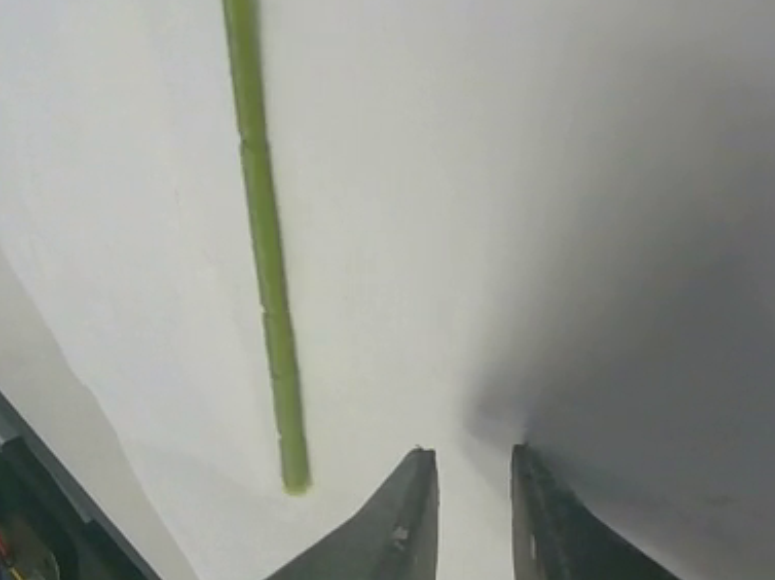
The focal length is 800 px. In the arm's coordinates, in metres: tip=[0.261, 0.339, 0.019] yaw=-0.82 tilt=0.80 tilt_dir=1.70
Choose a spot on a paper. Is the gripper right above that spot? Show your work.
Paper: pixel (644, 175)
Going straight down, the gripper lands at: (501, 450)
Error right in the picture ≈ 0.026 m
Error up in the picture ≈ 0.056 m
Picture right, in the arm's axes = (cos(yaw), sin(yaw)) = (cos(-0.82), sin(-0.82)) = (0.682, -0.731)
Picture up, in the arm's axes = (-sin(yaw), cos(yaw)) = (0.731, 0.682)
Move = error right × picture right + error up × picture up = 0.026 × (0.682, -0.731) + 0.056 × (0.731, 0.682) = (0.059, 0.019) m
Goal = tip + move = (0.261, 0.339) + (0.059, 0.019) = (0.320, 0.358) m
Distance to move = √(0.059² + 0.019²) = 0.062 m
Lined up (within 0.02 m)? 0.062 ≥ 0.02, so no
